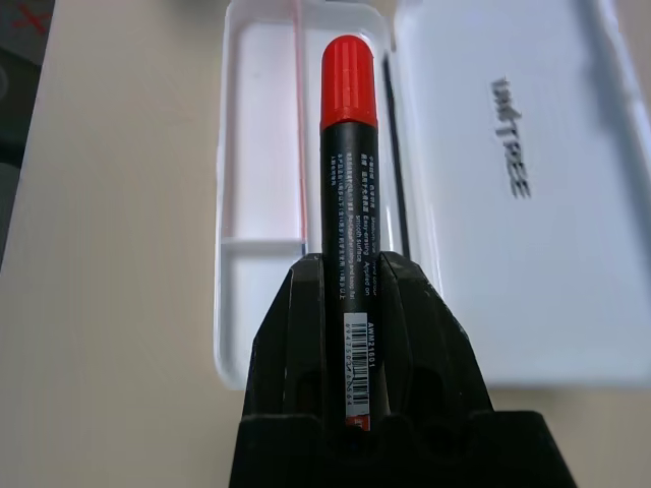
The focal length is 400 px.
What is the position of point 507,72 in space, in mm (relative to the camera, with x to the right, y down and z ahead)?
(79, -72, 167)

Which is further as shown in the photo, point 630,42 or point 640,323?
point 630,42

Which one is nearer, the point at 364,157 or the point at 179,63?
the point at 364,157

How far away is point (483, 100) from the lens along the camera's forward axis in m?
0.173

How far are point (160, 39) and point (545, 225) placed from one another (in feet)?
0.660

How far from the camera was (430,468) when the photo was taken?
0.057 metres

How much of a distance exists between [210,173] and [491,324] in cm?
13.9

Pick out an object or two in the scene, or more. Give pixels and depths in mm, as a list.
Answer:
- red marker (349,151): 115 mm

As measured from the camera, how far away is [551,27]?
0.155 meters

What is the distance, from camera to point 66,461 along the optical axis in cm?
14.8

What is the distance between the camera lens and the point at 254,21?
0.213m

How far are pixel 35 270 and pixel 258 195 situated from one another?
99 millimetres

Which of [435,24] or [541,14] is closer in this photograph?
[541,14]

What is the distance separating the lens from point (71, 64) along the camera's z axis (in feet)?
0.637

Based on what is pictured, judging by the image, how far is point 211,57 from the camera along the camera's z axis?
206 mm

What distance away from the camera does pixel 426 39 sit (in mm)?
202

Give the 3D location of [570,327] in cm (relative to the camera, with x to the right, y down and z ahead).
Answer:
(8.4, 2.8, 13.2)

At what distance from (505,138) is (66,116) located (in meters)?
0.197
